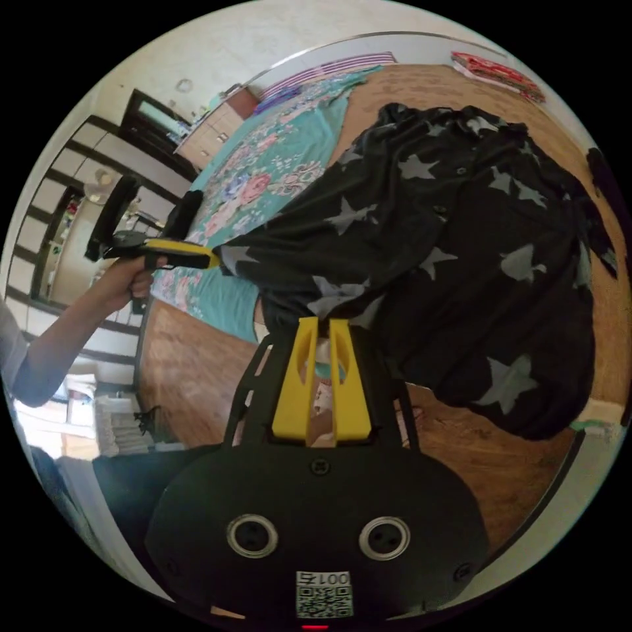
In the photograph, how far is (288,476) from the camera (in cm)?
4.2
